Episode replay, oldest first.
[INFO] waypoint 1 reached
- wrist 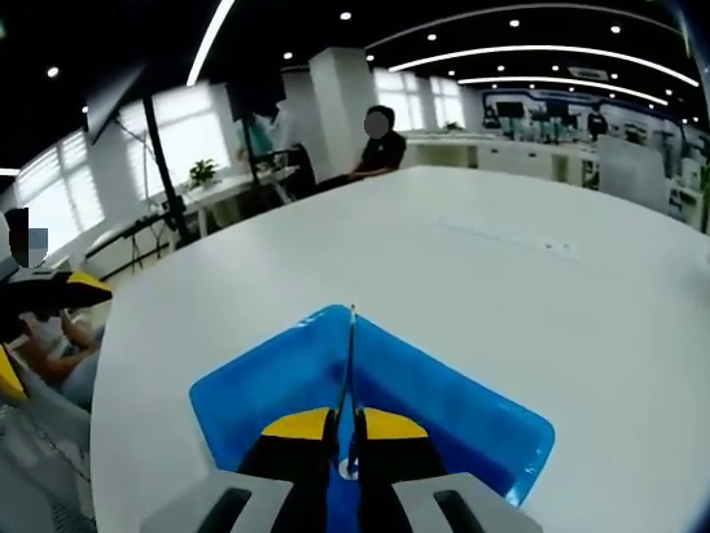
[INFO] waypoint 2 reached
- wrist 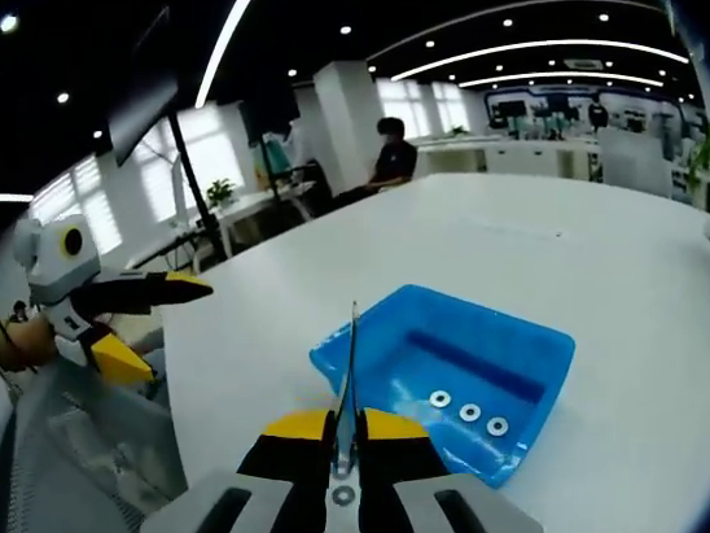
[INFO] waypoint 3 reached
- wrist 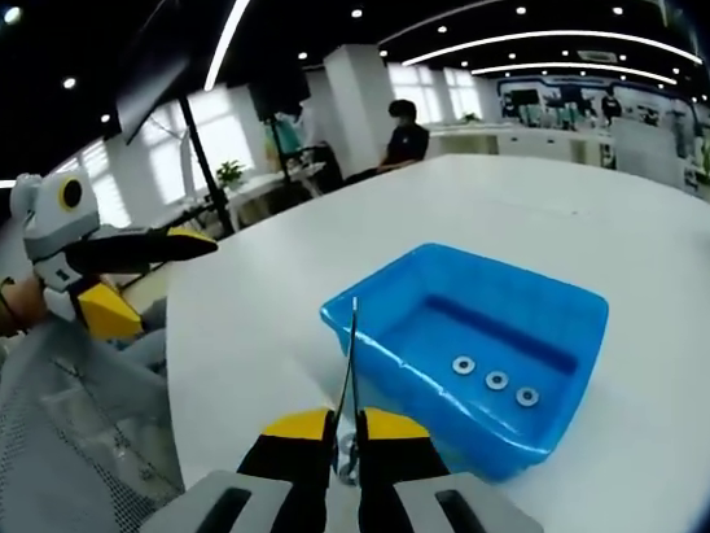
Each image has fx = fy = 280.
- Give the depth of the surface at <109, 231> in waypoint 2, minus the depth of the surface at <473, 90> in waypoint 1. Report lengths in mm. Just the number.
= -2089
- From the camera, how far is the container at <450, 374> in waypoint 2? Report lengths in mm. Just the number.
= 208
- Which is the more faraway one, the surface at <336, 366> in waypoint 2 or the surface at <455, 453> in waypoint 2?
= surface at <336, 366> in waypoint 2
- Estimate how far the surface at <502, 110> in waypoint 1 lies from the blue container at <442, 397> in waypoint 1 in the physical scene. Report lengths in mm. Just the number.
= 5306
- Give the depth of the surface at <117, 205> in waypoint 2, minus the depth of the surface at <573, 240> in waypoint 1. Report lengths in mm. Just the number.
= 2371
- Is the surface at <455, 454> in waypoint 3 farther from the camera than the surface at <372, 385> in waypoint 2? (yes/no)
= no
